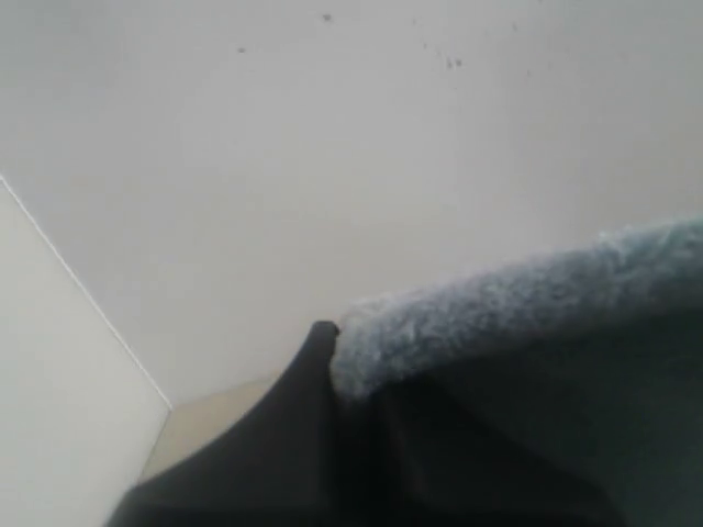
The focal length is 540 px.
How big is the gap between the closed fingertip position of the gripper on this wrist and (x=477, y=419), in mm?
46

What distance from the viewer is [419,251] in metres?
0.681

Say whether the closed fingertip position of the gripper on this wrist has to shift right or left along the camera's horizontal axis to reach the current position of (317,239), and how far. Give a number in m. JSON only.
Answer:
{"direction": "left", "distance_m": 0.041}

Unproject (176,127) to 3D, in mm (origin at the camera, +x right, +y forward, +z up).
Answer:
(-195, 612, 125)

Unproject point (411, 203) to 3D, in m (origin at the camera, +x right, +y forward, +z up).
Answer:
(0.075, 0.648, 0.042)

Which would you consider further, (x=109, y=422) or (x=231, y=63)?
(x=109, y=422)

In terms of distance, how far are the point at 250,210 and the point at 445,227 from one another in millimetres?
239

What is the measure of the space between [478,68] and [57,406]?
2.010 feet

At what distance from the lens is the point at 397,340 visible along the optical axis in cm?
9.3

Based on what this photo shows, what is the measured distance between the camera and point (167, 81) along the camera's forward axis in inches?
23.10

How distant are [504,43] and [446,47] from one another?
2.31 inches

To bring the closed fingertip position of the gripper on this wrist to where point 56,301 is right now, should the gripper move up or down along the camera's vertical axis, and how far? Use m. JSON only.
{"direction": "down", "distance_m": 0.046}

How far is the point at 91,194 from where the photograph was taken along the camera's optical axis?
0.658 meters

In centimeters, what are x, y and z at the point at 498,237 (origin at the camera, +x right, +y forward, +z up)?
(18.4, 66.8, 0.1)

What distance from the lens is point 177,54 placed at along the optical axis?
0.573m

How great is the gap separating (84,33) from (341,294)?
0.420 meters

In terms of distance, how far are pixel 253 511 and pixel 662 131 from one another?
2.174 ft

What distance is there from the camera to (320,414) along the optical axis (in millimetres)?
77

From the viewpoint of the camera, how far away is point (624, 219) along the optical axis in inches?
25.58

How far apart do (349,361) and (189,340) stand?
0.719 meters

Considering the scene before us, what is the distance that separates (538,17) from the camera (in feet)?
1.778

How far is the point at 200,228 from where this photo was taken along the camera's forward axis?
2.216ft

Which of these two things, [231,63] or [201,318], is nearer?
[231,63]

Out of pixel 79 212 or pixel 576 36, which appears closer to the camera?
pixel 576 36

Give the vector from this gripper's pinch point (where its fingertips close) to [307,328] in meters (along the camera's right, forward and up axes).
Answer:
(-0.060, 0.631, -0.093)

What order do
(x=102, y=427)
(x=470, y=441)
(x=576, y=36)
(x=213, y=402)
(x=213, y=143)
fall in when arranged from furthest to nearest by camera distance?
(x=213, y=402) → (x=102, y=427) → (x=213, y=143) → (x=576, y=36) → (x=470, y=441)

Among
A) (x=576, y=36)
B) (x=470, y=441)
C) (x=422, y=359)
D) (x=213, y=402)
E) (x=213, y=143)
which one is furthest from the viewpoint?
(x=213, y=402)
